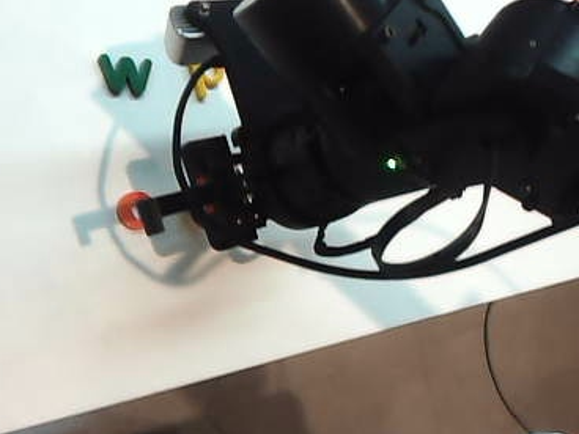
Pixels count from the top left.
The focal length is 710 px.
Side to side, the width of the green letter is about 3 centimeters.
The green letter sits 45 centimeters from the camera.
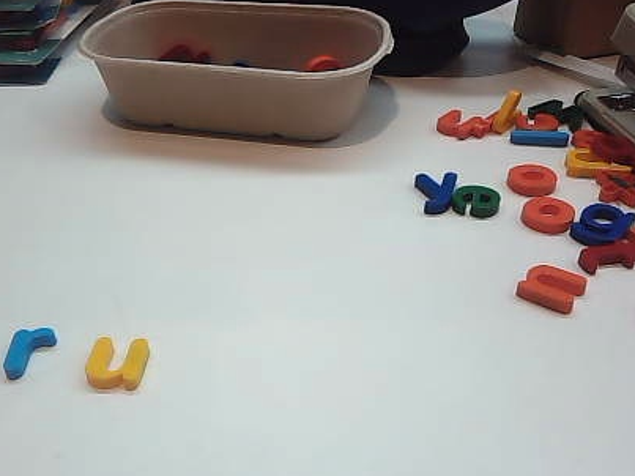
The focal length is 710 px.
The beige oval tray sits 40 centimeters from the camera.
